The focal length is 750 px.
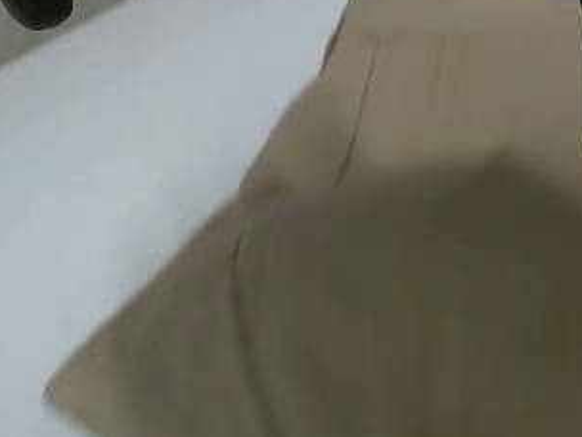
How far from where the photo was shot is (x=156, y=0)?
0.575 m

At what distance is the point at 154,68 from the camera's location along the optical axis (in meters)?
0.465

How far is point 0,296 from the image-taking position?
1.095 feet

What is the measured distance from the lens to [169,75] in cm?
44.3

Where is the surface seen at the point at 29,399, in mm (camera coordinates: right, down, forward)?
(-92, 63, 273)

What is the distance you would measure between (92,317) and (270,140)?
0.105 meters

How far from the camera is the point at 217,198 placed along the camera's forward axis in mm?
318

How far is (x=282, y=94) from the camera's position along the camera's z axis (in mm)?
361

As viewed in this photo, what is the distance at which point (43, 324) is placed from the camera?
30.3 cm

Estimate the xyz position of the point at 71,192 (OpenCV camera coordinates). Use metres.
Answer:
(-0.110, -0.014, 0.381)

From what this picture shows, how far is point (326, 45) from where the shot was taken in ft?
1.236

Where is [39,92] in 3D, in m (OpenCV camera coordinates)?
(-0.178, -0.089, 0.526)

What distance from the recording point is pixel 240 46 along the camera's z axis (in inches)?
16.87

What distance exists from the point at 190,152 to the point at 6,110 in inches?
8.98
